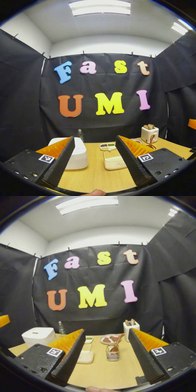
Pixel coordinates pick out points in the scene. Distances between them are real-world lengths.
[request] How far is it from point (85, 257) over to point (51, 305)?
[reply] 90.1 centimetres
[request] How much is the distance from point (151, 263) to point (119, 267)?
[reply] 50.3 centimetres
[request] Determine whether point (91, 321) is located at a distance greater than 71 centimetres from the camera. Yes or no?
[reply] Yes
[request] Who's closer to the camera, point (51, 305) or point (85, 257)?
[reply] Point (51, 305)
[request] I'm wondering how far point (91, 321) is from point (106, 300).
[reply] 33.6 centimetres
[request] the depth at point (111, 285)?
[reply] 106.3 centimetres
